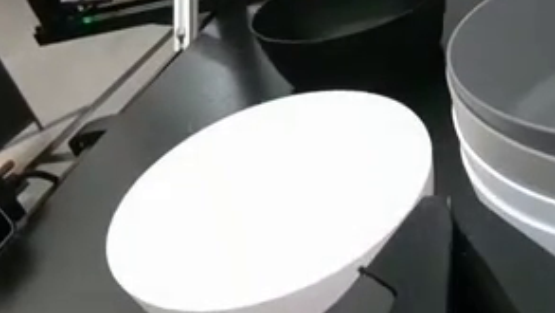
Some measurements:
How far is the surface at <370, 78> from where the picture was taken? 444 mm.
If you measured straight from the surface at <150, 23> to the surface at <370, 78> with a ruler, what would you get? 457 mm.
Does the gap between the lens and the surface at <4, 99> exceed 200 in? No.
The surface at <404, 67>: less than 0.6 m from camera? Yes.
